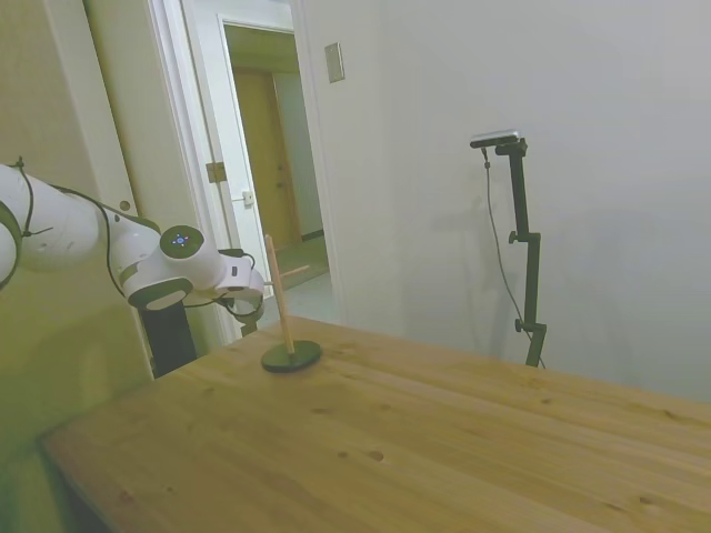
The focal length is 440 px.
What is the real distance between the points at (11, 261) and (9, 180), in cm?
12.0
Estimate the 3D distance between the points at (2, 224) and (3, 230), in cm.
0.6
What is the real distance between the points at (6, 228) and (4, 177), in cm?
10.2
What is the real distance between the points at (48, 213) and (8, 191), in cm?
4.9
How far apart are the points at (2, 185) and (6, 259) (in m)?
0.114
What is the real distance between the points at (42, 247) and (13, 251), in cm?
11.2
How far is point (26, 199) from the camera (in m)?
0.501
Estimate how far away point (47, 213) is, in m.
0.525
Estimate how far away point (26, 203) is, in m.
0.501
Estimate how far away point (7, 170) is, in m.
0.496
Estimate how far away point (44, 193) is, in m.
0.530
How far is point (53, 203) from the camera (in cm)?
53.8
